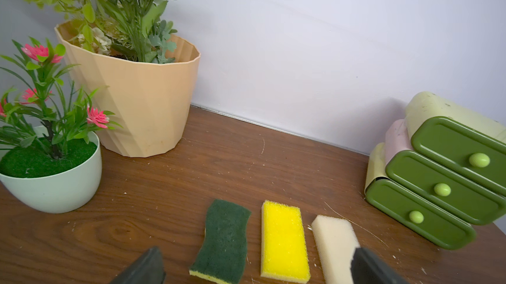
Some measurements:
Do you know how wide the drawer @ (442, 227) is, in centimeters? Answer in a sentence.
To fit around the drawer @ (442, 227), the fingers should spread 6.8 centimetres.

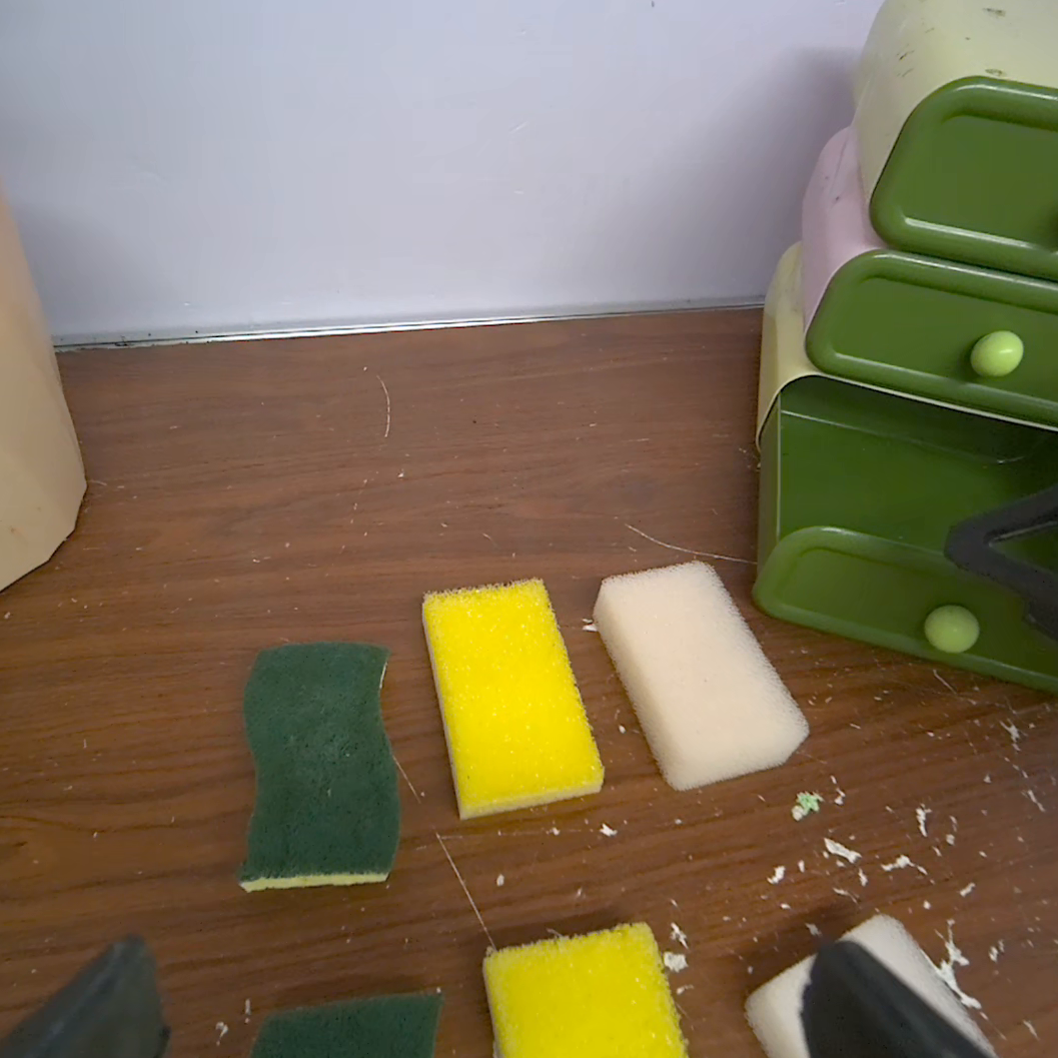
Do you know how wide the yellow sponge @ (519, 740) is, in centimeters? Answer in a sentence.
To fit around the yellow sponge @ (519, 740), the fingers should spread 6.8 centimetres.

